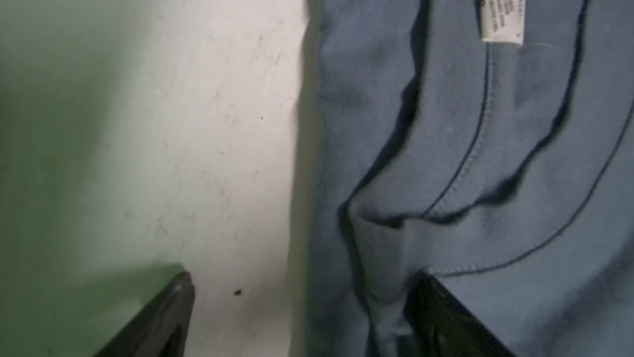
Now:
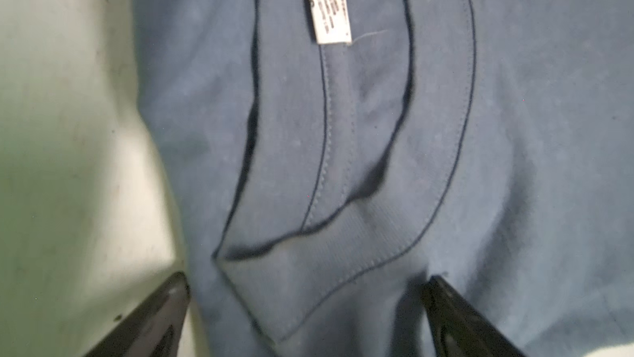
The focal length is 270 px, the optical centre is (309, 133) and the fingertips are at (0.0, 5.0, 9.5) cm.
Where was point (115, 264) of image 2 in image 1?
[243, 244]
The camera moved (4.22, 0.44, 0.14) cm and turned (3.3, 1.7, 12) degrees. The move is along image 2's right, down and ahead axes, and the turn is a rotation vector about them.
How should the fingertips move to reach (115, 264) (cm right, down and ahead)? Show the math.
Match in image 1: (243, 244)
Lens distortion: small
With the camera's turn undone = (243, 244) rotated by (-3.3, -1.7, -12) degrees = (260, 276)
Shift in x = 260 - 115 = 145 px
Pixels from centre = 260 - 309 = -49 px
Depth = (focal length * move right - pixels from centre * move ahead) / shift = (270 * 4.22 - (-49) * 0.14) / 145 = (1139.4 - (-6.86)) / 145 = 1146.26 / 145 = 7.9 cm
Right of the camera ≈ -5.7 cm
Down from the camera ≈ 3.6 cm
From the fingertips = (right, down, depth) - fingertips = (-5.7, 3.6, 7.9) - (0.0, 5.0, 9.5) = (-5.7, -1.4, -1.6) cm
Would closing now pinch that exact spot? no
